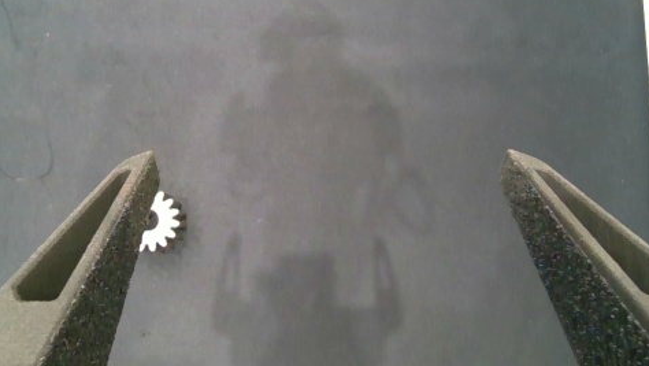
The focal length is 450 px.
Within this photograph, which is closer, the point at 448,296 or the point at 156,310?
the point at 156,310

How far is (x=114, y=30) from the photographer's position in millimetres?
334

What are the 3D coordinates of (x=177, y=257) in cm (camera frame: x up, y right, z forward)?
(-5.4, -10.7, 31.6)

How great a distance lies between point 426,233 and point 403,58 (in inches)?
5.37

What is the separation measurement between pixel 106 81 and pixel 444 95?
0.854ft

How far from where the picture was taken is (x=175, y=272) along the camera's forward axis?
12.37 inches

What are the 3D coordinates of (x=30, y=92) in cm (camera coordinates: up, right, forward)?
(6.9, -22.5, 32.1)

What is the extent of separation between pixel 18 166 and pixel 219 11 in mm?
193

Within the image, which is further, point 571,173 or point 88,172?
point 571,173

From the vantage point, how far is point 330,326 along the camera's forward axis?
1.049 ft

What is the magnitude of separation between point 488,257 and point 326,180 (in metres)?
0.132

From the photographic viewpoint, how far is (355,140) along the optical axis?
13.40 inches

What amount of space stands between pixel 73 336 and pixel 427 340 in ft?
0.955

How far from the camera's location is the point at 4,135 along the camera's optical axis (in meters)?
0.315

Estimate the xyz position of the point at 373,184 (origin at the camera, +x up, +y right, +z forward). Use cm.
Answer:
(-0.1, 3.5, 33.7)

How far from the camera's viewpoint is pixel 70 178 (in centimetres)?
31.5

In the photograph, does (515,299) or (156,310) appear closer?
(156,310)

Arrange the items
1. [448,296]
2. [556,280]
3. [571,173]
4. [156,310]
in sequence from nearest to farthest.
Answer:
[556,280]
[156,310]
[448,296]
[571,173]

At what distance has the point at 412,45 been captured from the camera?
35.5cm

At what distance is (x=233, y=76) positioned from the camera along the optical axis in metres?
0.338

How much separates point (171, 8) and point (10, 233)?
0.209 meters

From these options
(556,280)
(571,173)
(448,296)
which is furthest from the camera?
(571,173)

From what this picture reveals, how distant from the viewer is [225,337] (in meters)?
0.312
